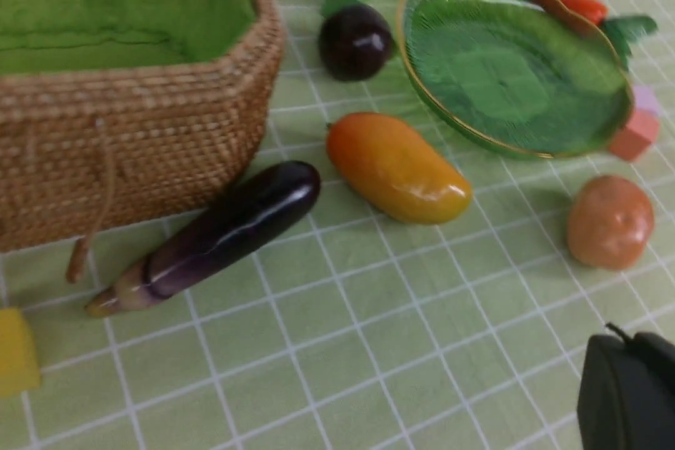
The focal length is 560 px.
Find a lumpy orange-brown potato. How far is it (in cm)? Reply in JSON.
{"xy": [612, 219], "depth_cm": 43.4}
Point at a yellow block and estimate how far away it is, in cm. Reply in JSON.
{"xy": [20, 377], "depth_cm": 29.4}
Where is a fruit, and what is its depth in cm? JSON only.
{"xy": [392, 167], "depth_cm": 39.6}
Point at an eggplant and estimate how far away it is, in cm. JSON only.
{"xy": [262, 207], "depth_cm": 36.2}
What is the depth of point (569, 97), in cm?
55.4
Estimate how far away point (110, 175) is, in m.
0.304
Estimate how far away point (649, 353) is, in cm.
10.3
